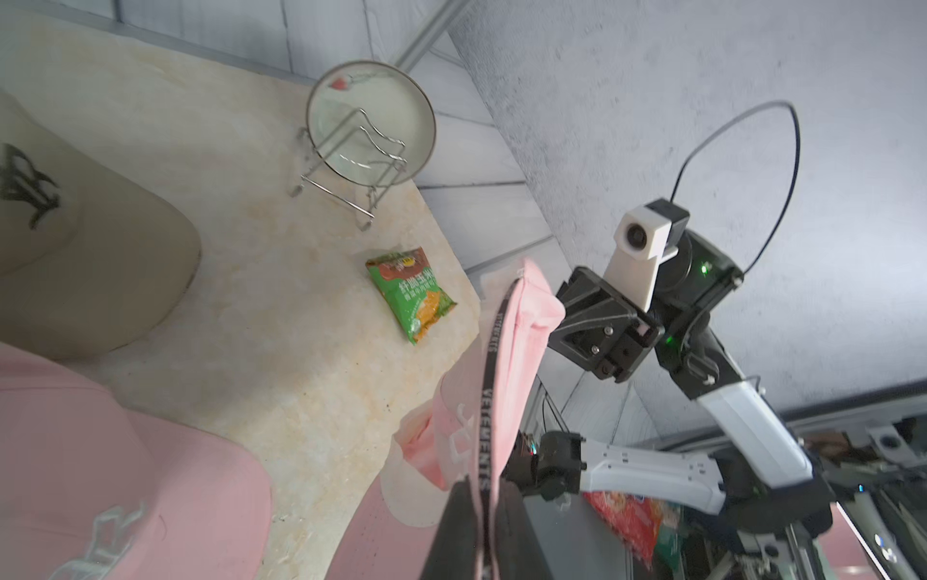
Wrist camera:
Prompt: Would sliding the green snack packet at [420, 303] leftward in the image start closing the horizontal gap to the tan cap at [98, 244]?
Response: yes

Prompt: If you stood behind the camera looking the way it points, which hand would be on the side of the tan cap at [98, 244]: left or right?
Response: left

